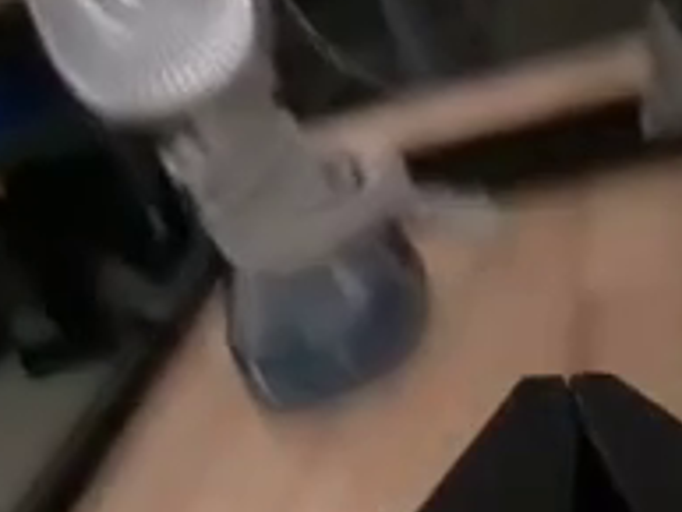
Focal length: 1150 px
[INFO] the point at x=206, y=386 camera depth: 63.0 cm
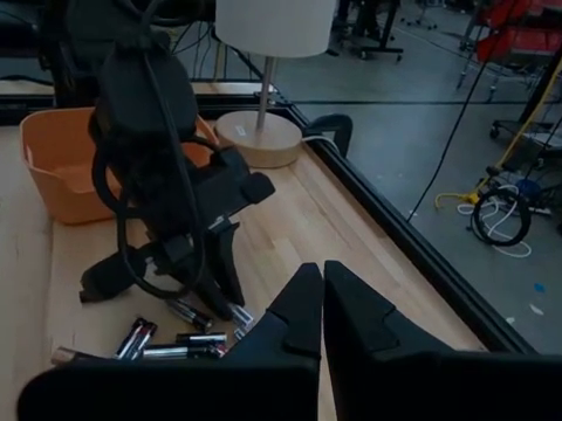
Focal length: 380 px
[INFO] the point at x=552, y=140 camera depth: 273.9 cm
